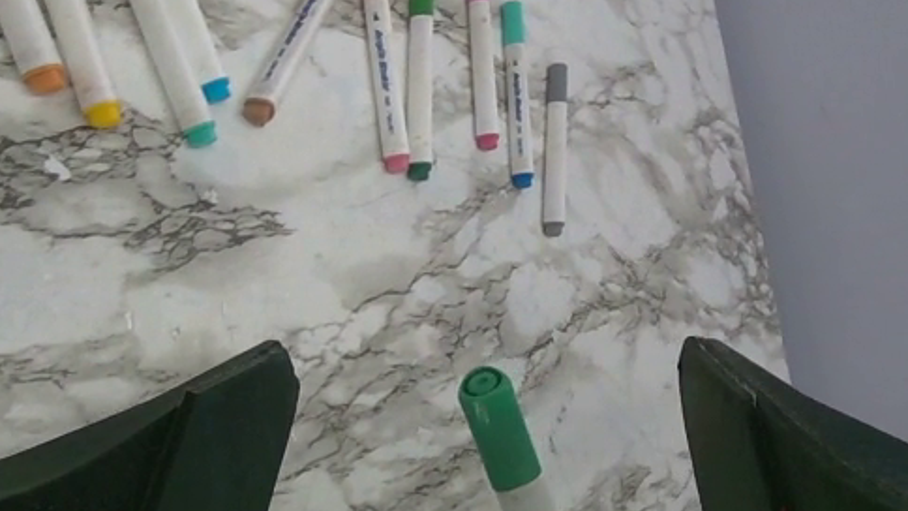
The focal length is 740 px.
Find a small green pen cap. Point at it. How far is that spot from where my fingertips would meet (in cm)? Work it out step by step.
Where the fingertips would meet: pixel (485, 355), depth ≈ 14.9 cm
Small green pen cap: pixel (486, 393), depth ≈ 16.2 cm
Forward = object depth - fingertip depth = 16.2 - 14.9 = 1.3 cm
Right of the fingertips ≈ 0.0 cm
Down from the fingertips ≈ 1.0 cm
Total distance = √(forward² + right² + down²) = √(1.3² + 0.0² + 1.0²) = 1.6 cm
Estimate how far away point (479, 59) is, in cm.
43.0
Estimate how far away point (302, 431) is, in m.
0.30
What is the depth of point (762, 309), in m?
0.71
